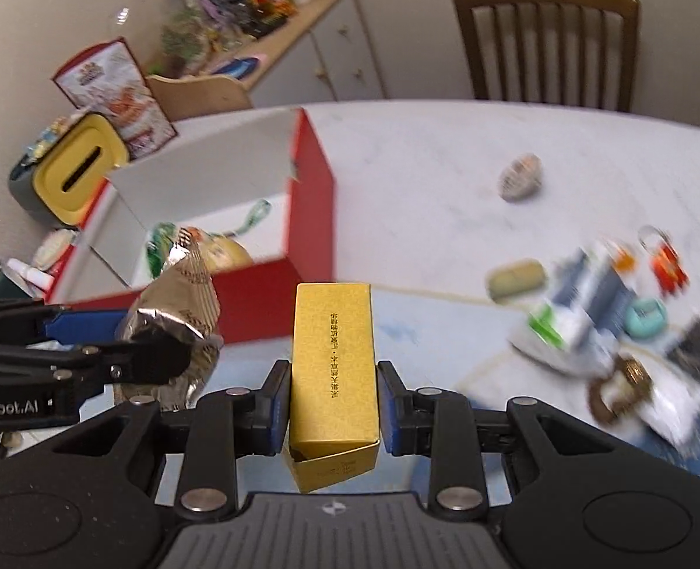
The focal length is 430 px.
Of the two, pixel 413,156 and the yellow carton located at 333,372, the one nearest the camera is the yellow carton located at 333,372.
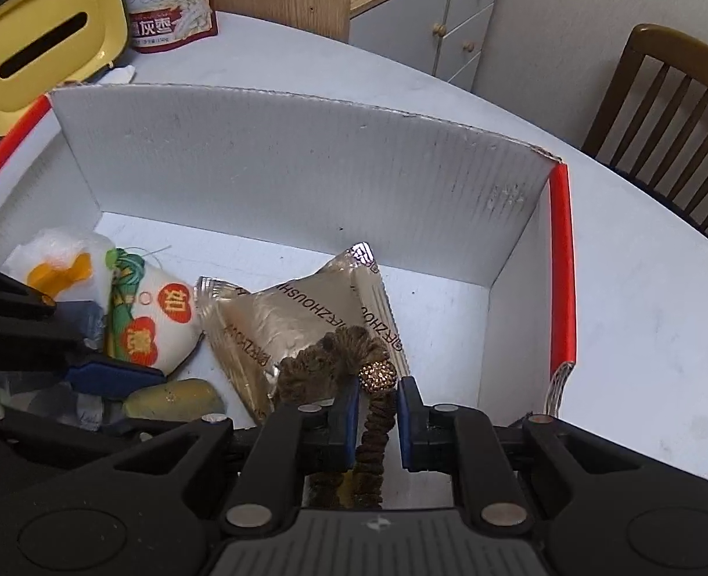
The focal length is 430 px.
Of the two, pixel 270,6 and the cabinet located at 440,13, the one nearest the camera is pixel 270,6.
